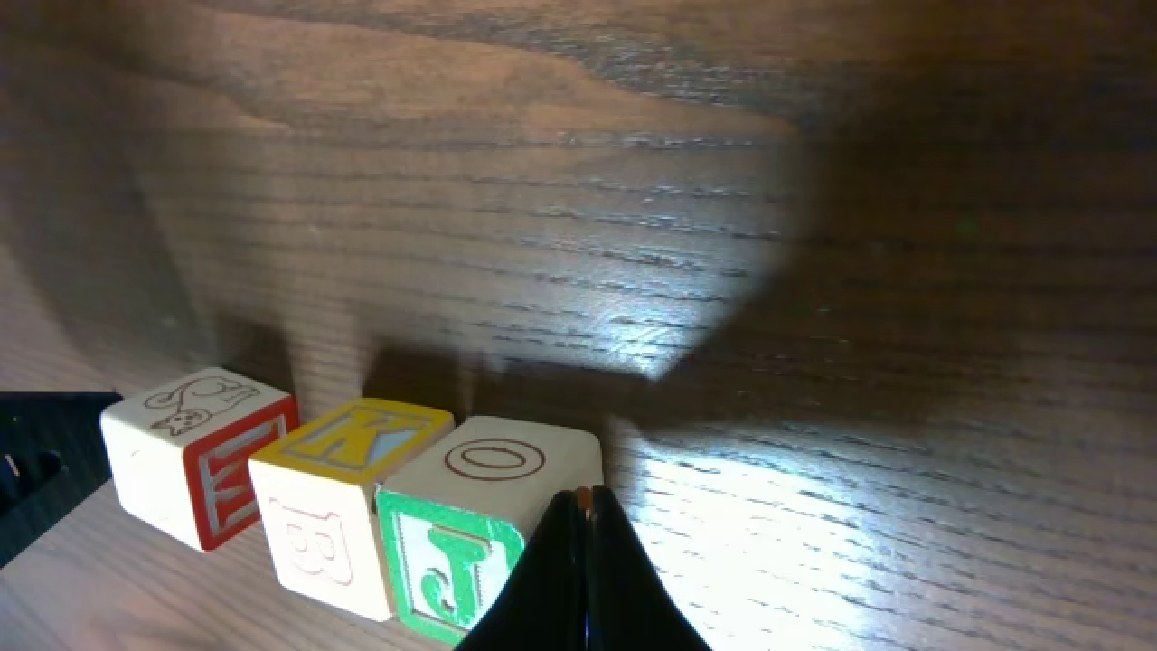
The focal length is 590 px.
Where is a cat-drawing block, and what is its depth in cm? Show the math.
Position in the image: (187, 431)
Edge pixels: (154, 525), (221, 368)
Size in the image = sqrt((221 - 154)^2 + (525 - 368)^2) = 171 px
Actual size ≈ 4.0 cm
Depth = focal length * actual size / size in the image = 590 * 4.0 / 171 = 13.8 cm
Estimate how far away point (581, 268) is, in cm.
10.3
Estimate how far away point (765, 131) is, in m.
0.083
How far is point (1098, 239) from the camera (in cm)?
7.1
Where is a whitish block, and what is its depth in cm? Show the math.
Position in the image: (463, 500)
Edge pixels: (394, 593), (541, 426)
Size in the image = sqrt((541 - 394)^2 + (593 - 426)^2) = 222 px
Actual size ≈ 3.8 cm
Depth = focal length * actual size / size in the image = 590 * 3.8 / 222 = 10.1 cm
